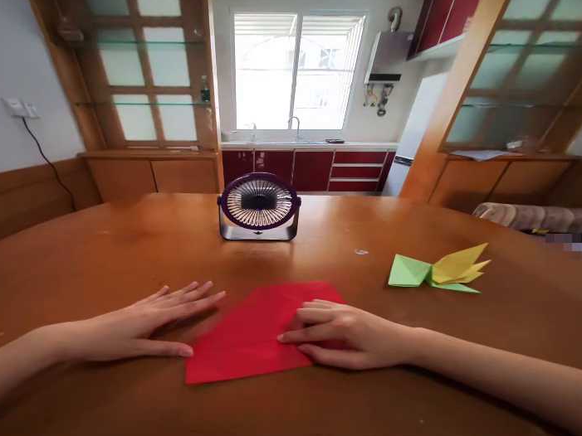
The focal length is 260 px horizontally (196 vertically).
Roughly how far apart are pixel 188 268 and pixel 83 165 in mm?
1657

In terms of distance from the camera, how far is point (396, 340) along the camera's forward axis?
0.815 ft

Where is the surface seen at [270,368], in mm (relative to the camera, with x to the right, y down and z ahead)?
(-20, 201, 242)

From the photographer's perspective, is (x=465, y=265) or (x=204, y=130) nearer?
(x=465, y=265)

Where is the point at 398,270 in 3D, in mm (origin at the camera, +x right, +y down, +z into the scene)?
(171, 117, 446)

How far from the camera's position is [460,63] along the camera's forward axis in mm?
1795

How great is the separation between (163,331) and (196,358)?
0.068 meters

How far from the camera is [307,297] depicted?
35.7 centimetres

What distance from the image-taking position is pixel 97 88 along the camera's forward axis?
5.413ft

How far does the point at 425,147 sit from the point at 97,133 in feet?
7.430

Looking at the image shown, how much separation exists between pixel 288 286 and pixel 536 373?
0.256 meters

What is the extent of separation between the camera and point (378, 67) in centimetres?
339.6

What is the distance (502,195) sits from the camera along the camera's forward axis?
6.999 feet

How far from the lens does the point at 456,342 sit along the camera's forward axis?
0.852 ft

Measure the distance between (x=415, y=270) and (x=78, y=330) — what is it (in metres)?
0.464

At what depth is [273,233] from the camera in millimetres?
572

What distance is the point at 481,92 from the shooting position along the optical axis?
190.6 centimetres

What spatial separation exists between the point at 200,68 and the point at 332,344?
200.3cm

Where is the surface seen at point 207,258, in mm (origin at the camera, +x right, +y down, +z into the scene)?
(-153, 100, 462)
